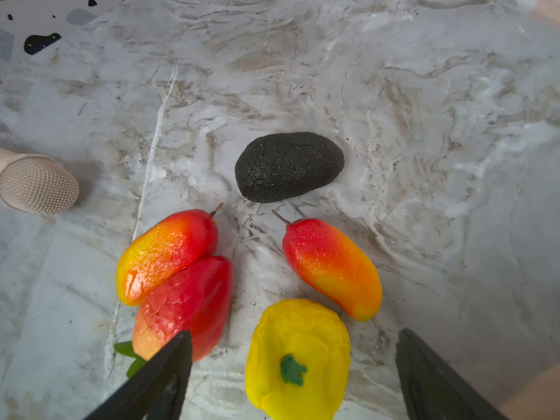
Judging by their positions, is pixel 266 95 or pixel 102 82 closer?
pixel 266 95

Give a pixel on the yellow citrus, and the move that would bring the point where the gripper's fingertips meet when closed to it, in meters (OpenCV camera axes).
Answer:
(297, 358), offset (0.004, 0.025, 0.032)

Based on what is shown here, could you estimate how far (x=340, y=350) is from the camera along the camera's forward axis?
0.130 m

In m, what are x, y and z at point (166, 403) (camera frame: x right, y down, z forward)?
(-0.038, 0.061, 0.083)

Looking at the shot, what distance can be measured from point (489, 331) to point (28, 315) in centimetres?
37.4

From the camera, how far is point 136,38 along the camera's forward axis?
0.310 metres

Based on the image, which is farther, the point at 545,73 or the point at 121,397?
the point at 545,73

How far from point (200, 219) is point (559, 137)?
33.2 centimetres

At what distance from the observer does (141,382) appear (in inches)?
2.77

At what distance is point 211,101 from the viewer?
0.869 feet

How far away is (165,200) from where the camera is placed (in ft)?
0.769

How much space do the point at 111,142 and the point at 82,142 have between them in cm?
3.3

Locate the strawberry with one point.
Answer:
[186,305]

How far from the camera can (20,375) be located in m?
0.203

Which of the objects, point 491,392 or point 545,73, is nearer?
point 491,392

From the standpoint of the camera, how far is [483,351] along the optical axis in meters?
0.164

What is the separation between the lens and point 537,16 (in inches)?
10.19

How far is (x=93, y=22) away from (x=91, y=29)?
1.3 centimetres

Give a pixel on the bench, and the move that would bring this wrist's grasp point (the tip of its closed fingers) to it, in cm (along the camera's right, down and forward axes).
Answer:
[474, 182], offset (17.0, -7.2, 10.6)

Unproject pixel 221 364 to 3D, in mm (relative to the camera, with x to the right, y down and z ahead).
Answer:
(-44, 111, 186)
